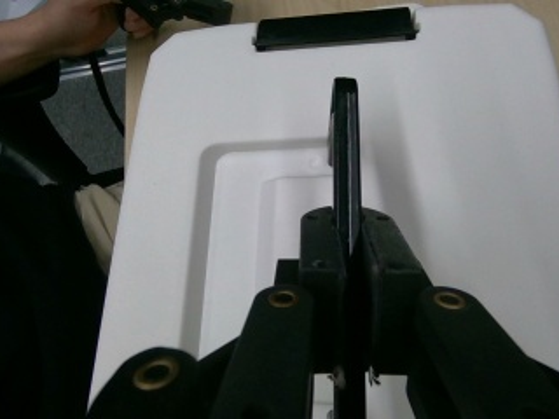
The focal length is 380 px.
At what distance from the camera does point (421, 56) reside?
0.147 metres

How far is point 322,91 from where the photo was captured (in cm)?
15.3

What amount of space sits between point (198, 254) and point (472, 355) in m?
0.106

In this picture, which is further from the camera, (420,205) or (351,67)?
(351,67)

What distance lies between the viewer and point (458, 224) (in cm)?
11.6

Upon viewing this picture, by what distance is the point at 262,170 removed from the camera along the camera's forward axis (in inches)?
6.10

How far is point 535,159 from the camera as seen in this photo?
0.381ft

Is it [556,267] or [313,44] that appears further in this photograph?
[313,44]

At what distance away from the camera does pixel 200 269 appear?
0.141 metres

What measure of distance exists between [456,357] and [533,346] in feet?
0.197

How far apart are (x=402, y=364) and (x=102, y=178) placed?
0.600 m

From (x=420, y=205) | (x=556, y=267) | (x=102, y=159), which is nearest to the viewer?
(x=556, y=267)

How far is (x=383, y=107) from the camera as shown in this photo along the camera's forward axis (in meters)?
0.142

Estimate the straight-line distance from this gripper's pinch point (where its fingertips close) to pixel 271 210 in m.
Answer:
0.040

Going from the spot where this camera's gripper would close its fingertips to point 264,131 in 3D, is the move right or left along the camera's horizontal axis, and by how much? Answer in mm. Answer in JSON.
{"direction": "left", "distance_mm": 22}

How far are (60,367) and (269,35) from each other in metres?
0.381

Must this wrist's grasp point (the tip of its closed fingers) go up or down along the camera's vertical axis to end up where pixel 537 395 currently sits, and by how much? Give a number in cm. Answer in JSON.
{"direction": "down", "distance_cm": 1.7}

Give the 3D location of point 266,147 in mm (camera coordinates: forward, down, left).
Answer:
(156, -25, 5)

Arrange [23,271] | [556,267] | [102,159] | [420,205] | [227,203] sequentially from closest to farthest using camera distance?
1. [556,267]
2. [420,205]
3. [227,203]
4. [23,271]
5. [102,159]

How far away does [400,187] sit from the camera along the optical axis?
0.420 ft

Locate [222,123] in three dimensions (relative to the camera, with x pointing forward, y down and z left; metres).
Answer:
(0.160, -0.036, 0.023)

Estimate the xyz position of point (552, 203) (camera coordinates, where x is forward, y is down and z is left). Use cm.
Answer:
(10.8, -0.2, -8.2)

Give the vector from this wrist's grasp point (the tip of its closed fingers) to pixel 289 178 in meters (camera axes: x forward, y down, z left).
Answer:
(0.037, -0.018, 0.013)

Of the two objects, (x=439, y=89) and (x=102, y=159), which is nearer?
(x=439, y=89)

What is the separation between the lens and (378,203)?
13.0 cm

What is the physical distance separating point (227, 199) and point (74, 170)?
583 millimetres

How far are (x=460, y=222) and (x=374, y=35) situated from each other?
0.086 meters
